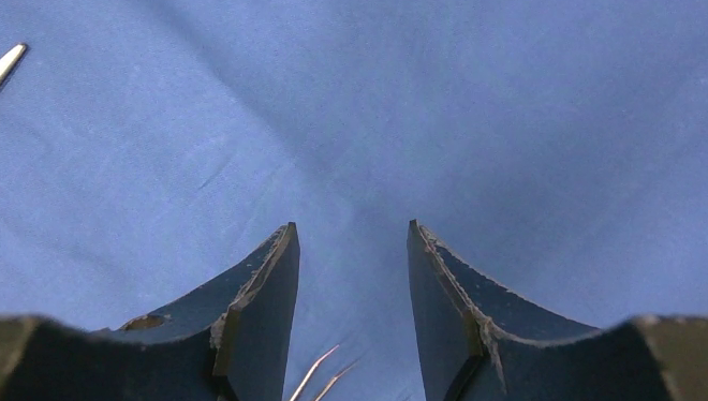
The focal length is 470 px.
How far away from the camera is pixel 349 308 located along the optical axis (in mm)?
210

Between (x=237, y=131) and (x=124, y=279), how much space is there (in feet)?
0.267

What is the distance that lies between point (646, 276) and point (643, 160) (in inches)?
2.12

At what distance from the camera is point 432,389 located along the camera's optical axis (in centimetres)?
9.8

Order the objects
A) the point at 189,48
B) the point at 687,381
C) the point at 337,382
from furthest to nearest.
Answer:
the point at 337,382 → the point at 189,48 → the point at 687,381

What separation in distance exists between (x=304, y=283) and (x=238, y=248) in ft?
0.107

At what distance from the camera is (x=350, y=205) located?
20.3cm

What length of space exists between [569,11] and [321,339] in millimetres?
181

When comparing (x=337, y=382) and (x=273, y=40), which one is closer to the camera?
(x=273, y=40)

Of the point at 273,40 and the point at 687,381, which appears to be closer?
the point at 687,381

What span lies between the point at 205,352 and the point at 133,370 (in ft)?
0.044

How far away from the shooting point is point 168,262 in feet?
0.666

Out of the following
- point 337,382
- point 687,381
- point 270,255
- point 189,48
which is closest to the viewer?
point 687,381

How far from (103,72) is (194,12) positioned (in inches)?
1.79

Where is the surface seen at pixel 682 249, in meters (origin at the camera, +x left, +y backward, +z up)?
(-0.153, -0.213, -0.023)

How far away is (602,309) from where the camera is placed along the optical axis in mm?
215

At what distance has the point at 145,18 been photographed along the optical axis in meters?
0.189

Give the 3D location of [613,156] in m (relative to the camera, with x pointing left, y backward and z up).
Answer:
(-0.116, -0.206, 0.020)

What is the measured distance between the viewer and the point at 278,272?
10.5cm

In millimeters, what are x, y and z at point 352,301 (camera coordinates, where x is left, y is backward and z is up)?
(1, -209, -45)

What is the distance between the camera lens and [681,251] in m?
0.213

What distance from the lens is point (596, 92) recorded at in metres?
0.202

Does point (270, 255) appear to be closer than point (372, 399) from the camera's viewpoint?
Yes
